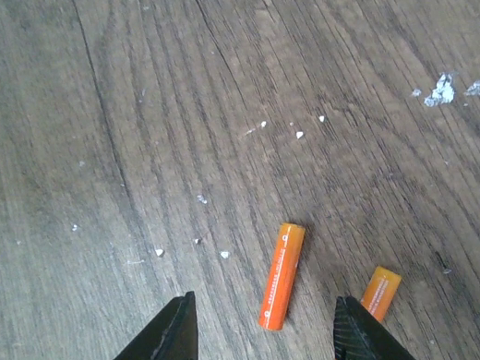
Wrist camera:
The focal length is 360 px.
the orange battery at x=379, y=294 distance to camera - 13.8 cm
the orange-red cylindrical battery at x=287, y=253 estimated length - 4.2 cm
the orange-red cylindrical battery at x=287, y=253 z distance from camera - 14.4 cm
